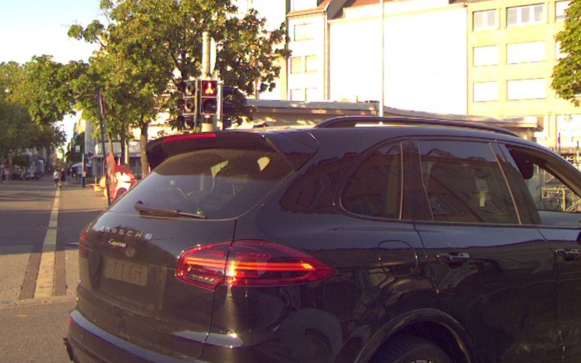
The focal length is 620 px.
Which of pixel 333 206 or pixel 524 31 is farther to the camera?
pixel 524 31

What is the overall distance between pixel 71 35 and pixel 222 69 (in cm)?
905

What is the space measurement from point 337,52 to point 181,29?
49.8 meters

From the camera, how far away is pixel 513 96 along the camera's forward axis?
5936cm

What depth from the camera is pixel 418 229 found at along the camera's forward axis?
3.02 meters

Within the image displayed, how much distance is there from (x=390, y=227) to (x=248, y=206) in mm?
789

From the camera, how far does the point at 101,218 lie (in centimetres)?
233

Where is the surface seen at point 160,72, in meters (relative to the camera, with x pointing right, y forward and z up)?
(-3.81, 17.91, 3.09)

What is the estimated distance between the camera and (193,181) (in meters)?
2.30

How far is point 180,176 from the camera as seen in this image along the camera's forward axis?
2.36 m

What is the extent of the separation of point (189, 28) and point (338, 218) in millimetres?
18492

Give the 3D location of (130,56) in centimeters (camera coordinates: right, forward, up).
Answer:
(-458, 1730, 344)

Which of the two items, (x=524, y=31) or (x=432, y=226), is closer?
(x=432, y=226)

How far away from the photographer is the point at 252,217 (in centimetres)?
249

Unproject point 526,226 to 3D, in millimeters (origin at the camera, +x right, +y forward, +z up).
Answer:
(1262, 3685, -228)

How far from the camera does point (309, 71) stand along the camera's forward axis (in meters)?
66.5

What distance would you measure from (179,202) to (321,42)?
64.9 m

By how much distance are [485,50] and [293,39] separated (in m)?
18.7

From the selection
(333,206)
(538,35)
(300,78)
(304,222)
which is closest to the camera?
(304,222)

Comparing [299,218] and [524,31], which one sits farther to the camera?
[524,31]

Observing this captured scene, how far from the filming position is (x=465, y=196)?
3.21 metres

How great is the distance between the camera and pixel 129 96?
26.7m

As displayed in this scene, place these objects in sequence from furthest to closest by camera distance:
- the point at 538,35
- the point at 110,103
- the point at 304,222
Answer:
the point at 538,35 > the point at 110,103 > the point at 304,222
